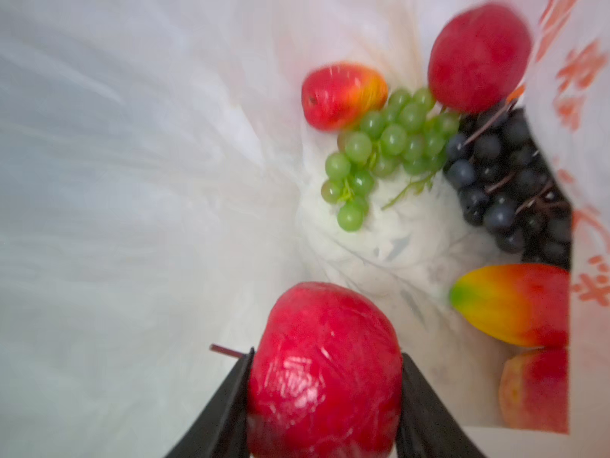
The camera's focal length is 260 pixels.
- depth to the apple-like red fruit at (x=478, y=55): 5 inches
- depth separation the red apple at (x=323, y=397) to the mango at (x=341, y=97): 4 inches
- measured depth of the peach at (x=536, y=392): 5 inches
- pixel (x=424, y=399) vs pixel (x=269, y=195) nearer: pixel (x=424, y=399)
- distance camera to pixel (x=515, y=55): 5 inches
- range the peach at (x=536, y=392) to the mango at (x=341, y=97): 8 inches
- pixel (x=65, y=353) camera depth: 7 inches
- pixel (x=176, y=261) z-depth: 7 inches
